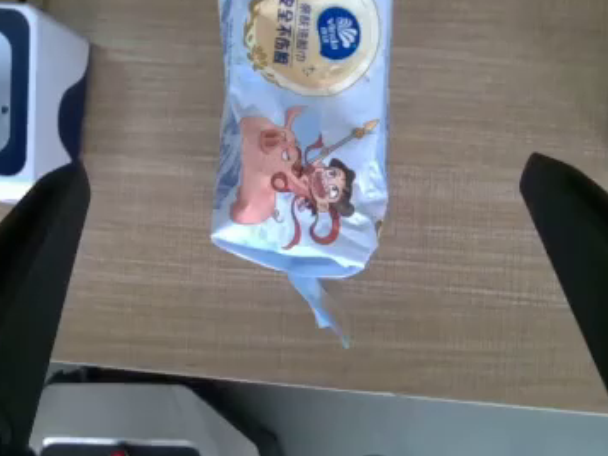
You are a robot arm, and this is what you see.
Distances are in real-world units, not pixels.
How far are the spot at pixel [147, 119] and the spot at pixel [191, 62] from each other? Tell me briefly.

Just about 47 millimetres.

What's the distance between the spot at pixel [310, 75] and the spot at pixel [317, 121]? Tell me briefly.

Around 22 millimetres.

camera to the spot at pixel [317, 121] distance pls
Tell me briefly.

Around 248 millimetres.

Which of the spot at pixel [147, 119] and the spot at pixel [310, 75] is the camera farther from? Answer in a sentence.

I think the spot at pixel [147, 119].

How much farther away does the spot at pixel [191, 62] sit than the spot at pixel [278, 70]? Tell me briefly.

98 millimetres farther.

What's the z-distance of the spot at pixel [160, 256] from the camera? Answer in a sentence.

Its depth is about 347 millimetres.

